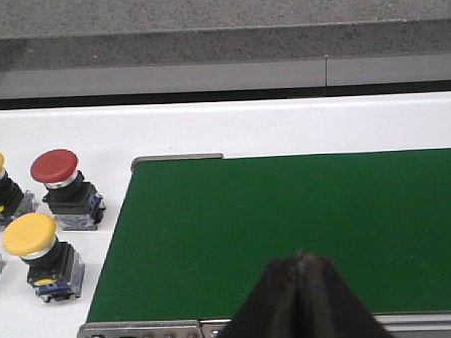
Q: How wide is the yellow button near (28,234), for grasping purposes? Use a full sentence.
A: From the image, the width of the yellow button near (28,234) is estimated at 3.6 cm.
